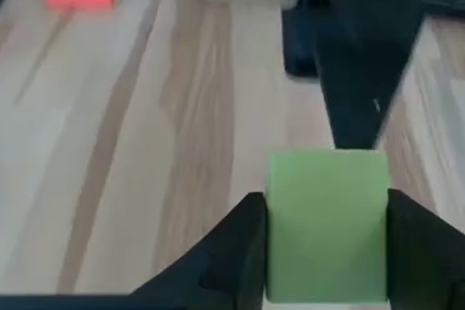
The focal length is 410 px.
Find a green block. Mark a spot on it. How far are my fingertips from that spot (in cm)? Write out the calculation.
Where the fingertips would meet: at (312, 212), depth ~ 10.9 cm
Green block: at (328, 183), depth ~ 9.7 cm
Forward = object depth - fingertip depth = 9.7 - 10.9 = -1.2 cm
Right of the fingertips ~ 0.3 cm
Down from the fingertips ~ -0.9 cm
Distance = sqrt(forward**2 + right**2 + down**2) = sqrt((-1.2)**2 + 0.3**2 + (-0.9)**2) = 1.5 cm
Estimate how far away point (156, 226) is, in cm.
28.7
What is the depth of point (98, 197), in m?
0.292
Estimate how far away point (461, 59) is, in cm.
46.4
